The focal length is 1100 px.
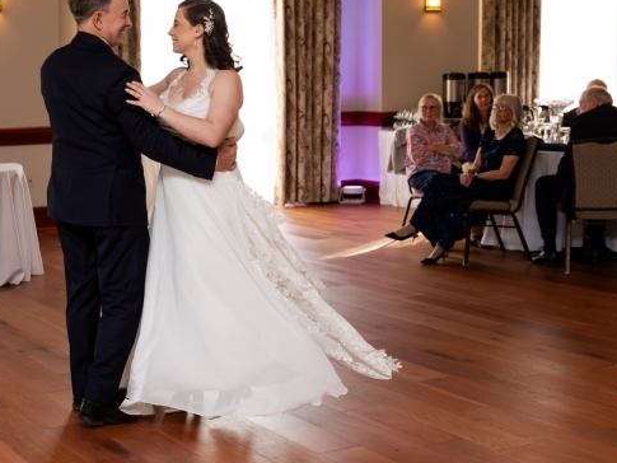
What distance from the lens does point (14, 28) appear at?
9.23m

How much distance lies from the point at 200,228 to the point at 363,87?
7.49 m

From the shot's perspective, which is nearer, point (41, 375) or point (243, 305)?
point (243, 305)

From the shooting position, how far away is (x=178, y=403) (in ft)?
13.1

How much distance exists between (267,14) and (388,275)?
14.2ft

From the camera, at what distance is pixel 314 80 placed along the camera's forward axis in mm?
10996

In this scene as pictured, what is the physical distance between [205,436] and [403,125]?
23.1 ft

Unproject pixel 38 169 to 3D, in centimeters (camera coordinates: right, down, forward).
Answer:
(-237, -54, 954)

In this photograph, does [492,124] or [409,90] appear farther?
[409,90]

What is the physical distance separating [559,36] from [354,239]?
497 centimetres

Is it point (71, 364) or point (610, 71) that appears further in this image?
point (610, 71)

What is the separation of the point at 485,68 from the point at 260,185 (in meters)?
2.83

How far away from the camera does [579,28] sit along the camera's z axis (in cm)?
1268

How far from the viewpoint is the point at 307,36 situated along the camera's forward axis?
35.8 feet

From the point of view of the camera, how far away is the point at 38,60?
9.35 meters

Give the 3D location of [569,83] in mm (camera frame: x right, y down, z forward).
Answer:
(2957, -1685, 12631)

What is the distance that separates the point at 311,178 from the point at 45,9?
3.23 metres

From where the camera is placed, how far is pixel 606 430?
4059 mm

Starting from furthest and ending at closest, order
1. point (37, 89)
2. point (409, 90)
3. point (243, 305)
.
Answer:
point (409, 90) → point (37, 89) → point (243, 305)

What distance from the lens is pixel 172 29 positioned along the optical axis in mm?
4105

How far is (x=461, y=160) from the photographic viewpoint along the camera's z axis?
345 inches

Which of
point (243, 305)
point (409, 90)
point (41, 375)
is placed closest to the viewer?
point (243, 305)

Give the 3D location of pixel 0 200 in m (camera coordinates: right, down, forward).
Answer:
(-2.00, -0.20, 7.02)
